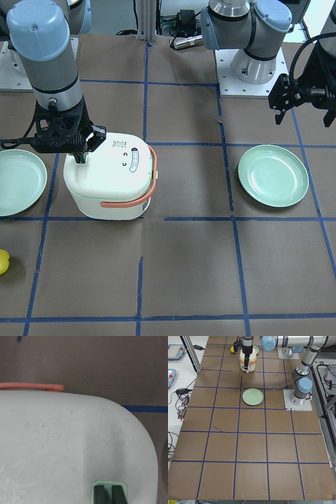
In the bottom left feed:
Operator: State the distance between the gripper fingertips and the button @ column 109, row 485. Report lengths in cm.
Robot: 1
